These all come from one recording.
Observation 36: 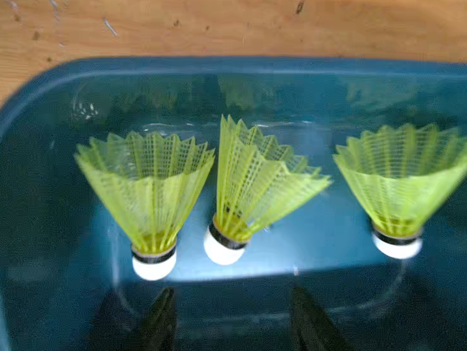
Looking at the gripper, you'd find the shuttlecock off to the right in this shot.
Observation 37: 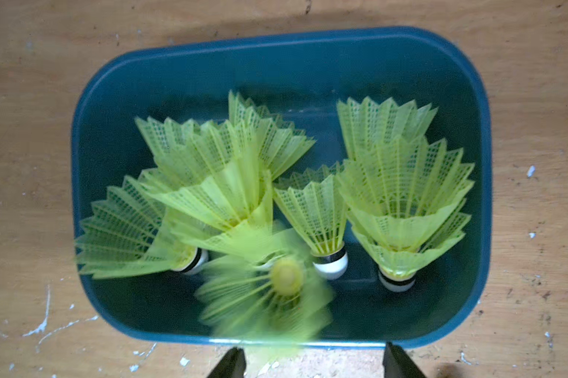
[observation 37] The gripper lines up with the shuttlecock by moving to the right.
